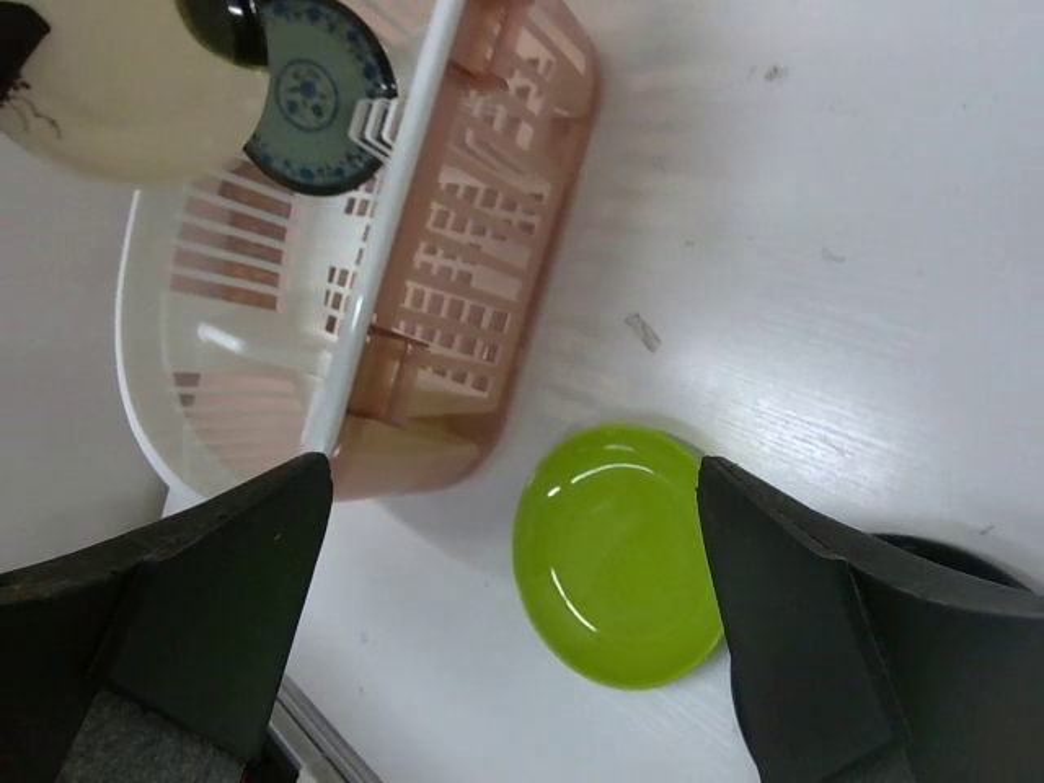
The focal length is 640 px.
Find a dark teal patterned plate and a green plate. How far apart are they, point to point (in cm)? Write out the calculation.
Dark teal patterned plate: pixel (328, 61), depth: about 50.7 cm
Green plate: pixel (610, 558), depth: about 38.6 cm
Difference in the image plane: about 42.0 cm
Depth difference = 50.7 - 38.6 = 12.1 cm
Straight-line distance = sqrt(difference in the image plane^2 + depth difference^2) = sqrt(42.0^2 + 12.1^2) = 43.7 cm
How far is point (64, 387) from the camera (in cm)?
66.5
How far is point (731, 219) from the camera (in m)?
0.37
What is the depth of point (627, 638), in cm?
37.1
